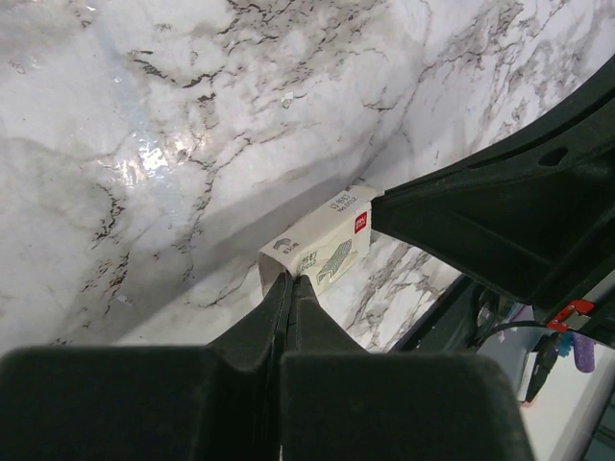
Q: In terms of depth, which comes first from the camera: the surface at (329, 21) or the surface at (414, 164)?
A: the surface at (329, 21)
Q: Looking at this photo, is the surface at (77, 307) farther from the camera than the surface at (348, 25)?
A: no
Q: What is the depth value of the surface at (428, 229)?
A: 169 mm
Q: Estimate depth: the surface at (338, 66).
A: 172 mm
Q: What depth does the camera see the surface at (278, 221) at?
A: 176 mm
